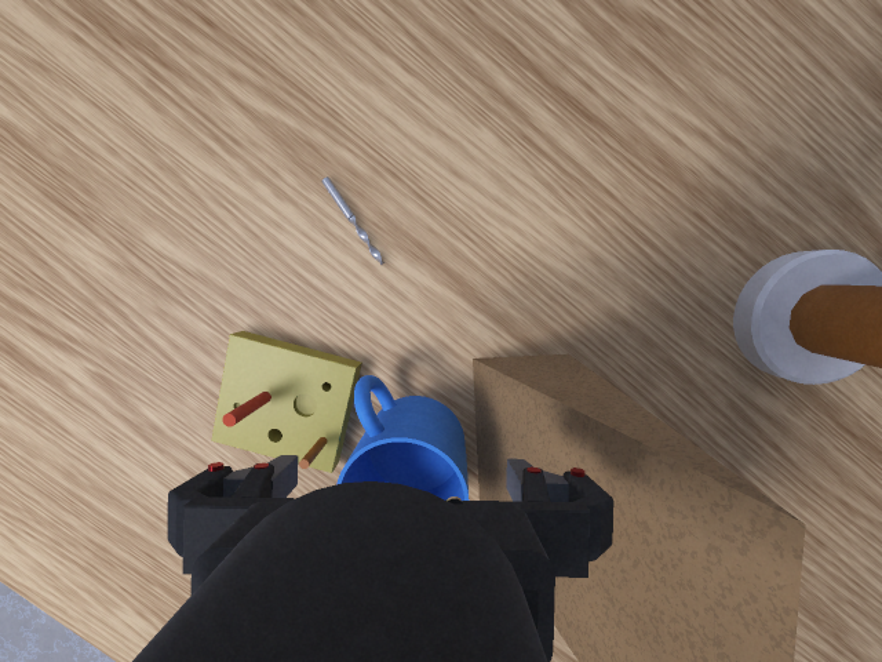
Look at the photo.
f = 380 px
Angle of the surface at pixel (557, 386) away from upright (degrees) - 0 deg
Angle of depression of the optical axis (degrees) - 81 deg
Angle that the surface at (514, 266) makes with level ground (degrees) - 0 deg
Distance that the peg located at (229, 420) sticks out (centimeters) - 5 centimeters
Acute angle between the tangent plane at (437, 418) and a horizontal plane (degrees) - 89 deg
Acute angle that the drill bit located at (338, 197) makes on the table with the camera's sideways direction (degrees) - 56 deg
